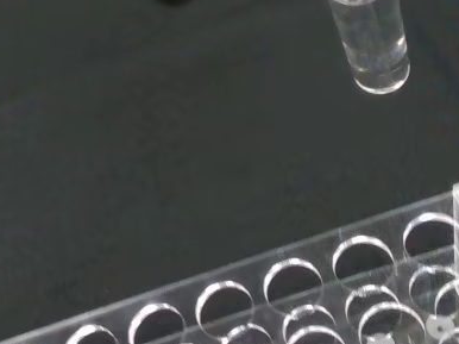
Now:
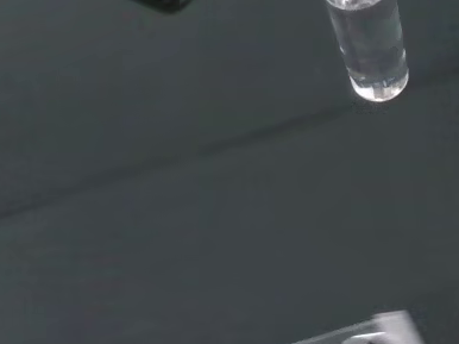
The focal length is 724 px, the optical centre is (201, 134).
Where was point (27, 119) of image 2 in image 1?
out of view
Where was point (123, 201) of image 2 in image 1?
[119, 85]
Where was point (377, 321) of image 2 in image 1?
[456, 200]
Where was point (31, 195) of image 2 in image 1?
[11, 84]
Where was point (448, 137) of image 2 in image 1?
out of view
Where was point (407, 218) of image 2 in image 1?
out of view
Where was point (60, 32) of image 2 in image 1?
out of view
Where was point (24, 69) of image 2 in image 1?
out of view
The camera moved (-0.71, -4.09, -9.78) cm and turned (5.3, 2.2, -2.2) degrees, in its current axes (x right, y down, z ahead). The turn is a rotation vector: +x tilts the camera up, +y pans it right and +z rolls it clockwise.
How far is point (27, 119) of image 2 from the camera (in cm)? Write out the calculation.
Same point in image 1: out of view, so can't triangulate
Depth ≈ 61.2 cm
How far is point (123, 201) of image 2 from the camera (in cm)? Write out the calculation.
Same point in image 1: (119, 85)
Lens distortion: small
With the camera's turn undone = (119, 85) rotated by (-5.3, -2.2, 2.2) degrees = (92, 148)
Parallax in y = 148 - 201 = -53 px
Pixels from centre = 148 - 134 = 14 px
Depth = (focal length * move down - pixels from centre * move ahead) / parallax = (724 * (-4.09) - 14 * (-9.78)) / (-53) = (-2961.16 - (-136.92)) / (-53) = -2824.24 / (-53) = 53.3 cm
